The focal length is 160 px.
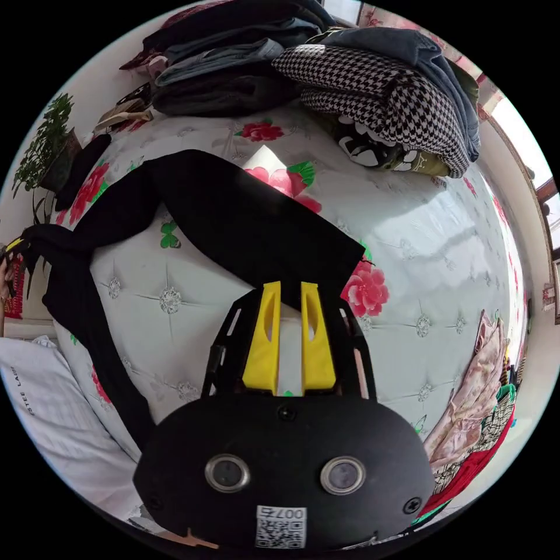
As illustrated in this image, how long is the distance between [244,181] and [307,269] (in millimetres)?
152

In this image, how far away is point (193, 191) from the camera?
0.633 ft

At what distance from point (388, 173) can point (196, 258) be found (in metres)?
0.351

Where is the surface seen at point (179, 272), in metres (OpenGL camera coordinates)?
(-0.133, 0.017, -0.190)

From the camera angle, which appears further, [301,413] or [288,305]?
[288,305]

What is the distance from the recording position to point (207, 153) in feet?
0.659

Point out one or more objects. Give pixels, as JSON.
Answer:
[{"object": "houndstooth garment", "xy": [379, 99]}]

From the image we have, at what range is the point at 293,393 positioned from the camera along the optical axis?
0.178 metres

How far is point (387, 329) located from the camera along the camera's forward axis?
188mm

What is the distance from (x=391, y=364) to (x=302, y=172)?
1.009 ft

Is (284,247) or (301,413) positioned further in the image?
(284,247)

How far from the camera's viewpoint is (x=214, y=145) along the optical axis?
0.215 metres

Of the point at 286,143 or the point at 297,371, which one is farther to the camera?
the point at 286,143

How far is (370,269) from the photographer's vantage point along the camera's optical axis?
19.7 cm

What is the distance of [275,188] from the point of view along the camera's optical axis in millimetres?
202

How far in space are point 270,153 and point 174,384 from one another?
1.230 feet

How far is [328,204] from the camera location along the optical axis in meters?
0.206

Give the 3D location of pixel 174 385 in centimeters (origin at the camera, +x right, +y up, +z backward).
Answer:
(-14.7, -13.8, -17.1)
